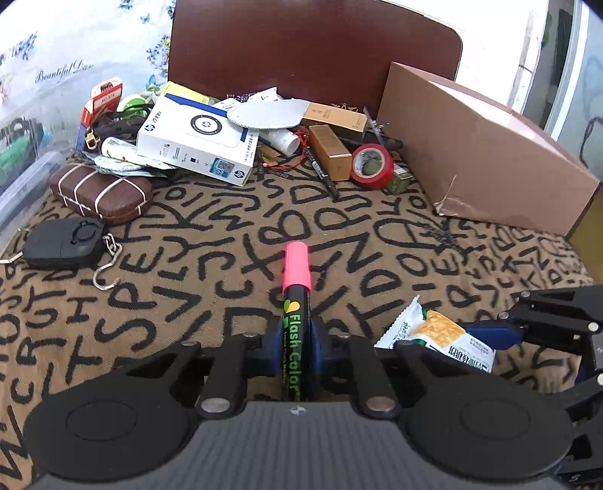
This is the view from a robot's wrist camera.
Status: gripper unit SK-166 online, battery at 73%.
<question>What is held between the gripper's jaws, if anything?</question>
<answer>A black marker or highlighter with a pink cap is between the jaws.</answer>
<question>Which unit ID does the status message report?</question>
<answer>The status message reports unit SK-166.</answer>
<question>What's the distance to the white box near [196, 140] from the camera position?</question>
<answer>23.4 centimeters.</answer>
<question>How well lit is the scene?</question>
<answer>It is brightly lit, with the area at the top right looking washed out.</answer>
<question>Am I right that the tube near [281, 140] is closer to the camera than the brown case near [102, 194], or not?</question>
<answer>No.</answer>
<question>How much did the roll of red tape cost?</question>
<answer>Can't tell from a photo.</answer>
